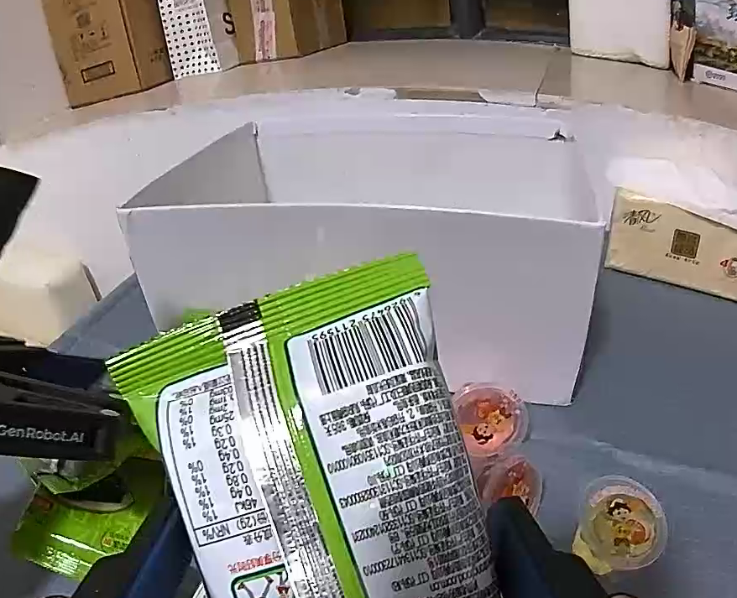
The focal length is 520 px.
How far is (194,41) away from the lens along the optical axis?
0.81 metres

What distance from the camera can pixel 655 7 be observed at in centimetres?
60.0

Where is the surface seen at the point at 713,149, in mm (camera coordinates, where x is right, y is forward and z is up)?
(319, 388, 150)

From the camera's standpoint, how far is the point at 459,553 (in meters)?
0.09

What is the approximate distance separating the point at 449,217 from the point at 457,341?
75 mm

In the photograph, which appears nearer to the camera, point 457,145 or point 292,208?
point 292,208

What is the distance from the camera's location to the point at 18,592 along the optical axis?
200mm

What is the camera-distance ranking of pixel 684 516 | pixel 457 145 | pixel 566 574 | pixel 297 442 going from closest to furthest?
pixel 566 574 → pixel 297 442 → pixel 684 516 → pixel 457 145

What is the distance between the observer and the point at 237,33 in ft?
2.74

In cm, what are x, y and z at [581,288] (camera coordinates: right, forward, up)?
(10.6, 24.4, 0.7)

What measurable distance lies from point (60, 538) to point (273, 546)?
0.19 meters

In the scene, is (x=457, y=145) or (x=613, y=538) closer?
(x=613, y=538)

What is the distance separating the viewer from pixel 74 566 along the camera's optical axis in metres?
0.20

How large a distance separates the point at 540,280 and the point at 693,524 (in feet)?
0.50

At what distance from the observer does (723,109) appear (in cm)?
44.8

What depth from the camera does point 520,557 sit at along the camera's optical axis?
87 mm

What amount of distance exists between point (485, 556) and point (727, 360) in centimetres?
32.2
